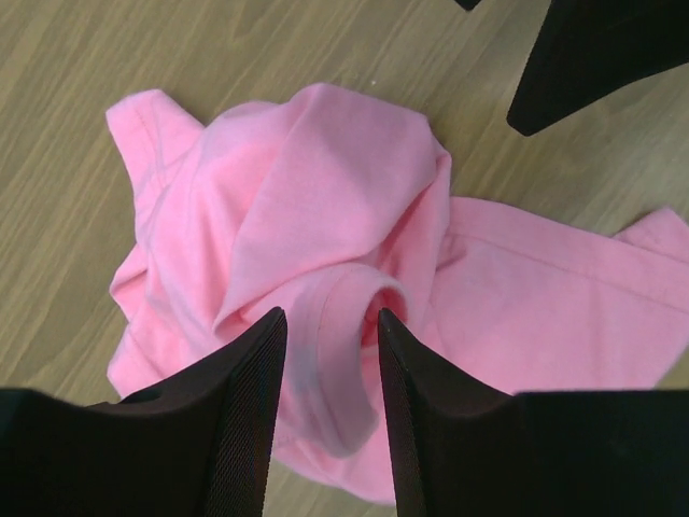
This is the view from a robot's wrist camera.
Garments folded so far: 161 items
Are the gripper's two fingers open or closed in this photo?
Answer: They are open.
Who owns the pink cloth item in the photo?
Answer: The photo can't tell us who owns the pink cloth.
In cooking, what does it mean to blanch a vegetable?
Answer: Blanching means briefly boiling a vegetable and then cooling it quickly, usually in ice water.
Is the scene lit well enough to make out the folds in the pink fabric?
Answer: Yes, there is enough light to see the folds in the fabric clearly.
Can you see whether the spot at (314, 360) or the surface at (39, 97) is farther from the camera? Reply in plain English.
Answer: The surface at (39, 97) is the farther one.
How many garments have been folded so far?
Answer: So far, 161 items have been folded.
